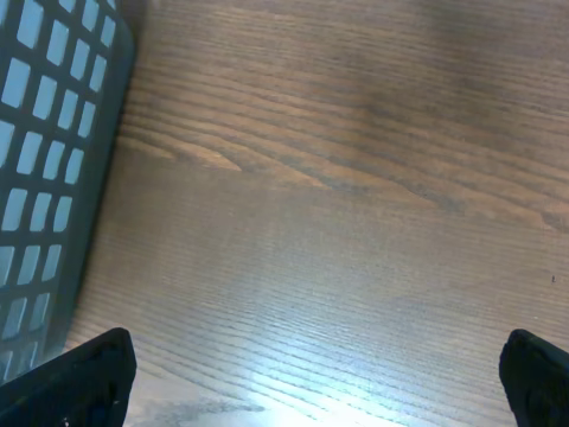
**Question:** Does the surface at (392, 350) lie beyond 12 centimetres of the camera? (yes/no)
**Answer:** Yes.

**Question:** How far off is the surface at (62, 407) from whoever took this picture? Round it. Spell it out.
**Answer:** Eight centimetres.

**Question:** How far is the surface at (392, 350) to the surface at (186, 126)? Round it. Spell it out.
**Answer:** Twenty-six centimetres.

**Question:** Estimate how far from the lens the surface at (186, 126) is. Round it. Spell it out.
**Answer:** Thirty-five centimetres.

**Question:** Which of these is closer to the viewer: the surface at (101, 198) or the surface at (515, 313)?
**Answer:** The surface at (515, 313).

